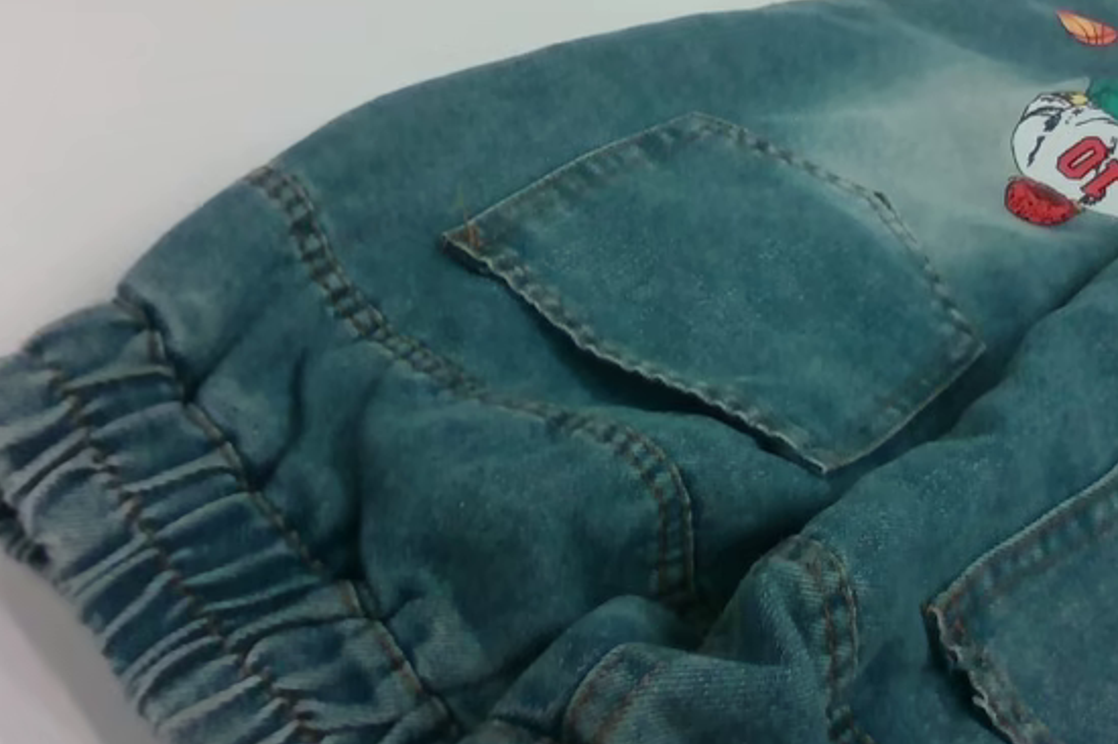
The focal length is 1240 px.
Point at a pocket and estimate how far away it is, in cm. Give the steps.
Location: (728, 279)
Edges: (544, 177), (946, 387)
Size in pixels = sqrt((946 - 544)^2 + (387 - 177)^2) = 454 px
Physical size ≈ 12.0 cm
Distance from the camera = focal length * physical size / size in pixels = 1240 * 12.0 / 454 = 32.8 cm
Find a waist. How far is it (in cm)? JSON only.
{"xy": [181, 545], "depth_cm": 23.2}
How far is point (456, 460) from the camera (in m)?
0.26
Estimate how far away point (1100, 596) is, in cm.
28.6
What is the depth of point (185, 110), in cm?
32.1
